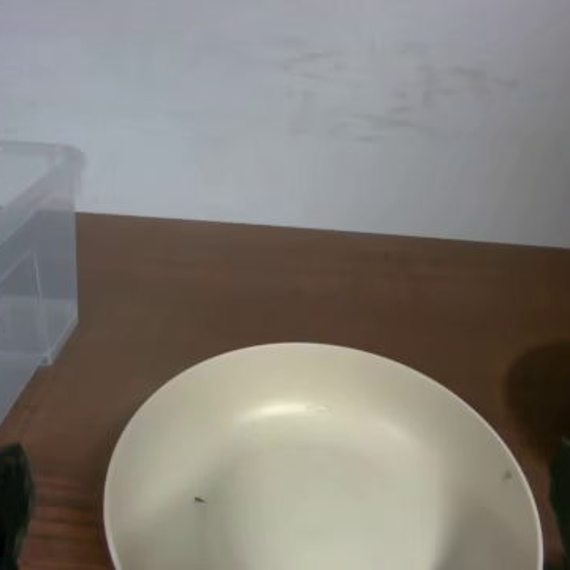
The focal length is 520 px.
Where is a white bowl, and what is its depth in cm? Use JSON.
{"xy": [306, 461], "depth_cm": 30.8}
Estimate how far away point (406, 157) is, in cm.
59.1
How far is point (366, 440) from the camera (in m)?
0.322
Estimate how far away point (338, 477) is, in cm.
30.1
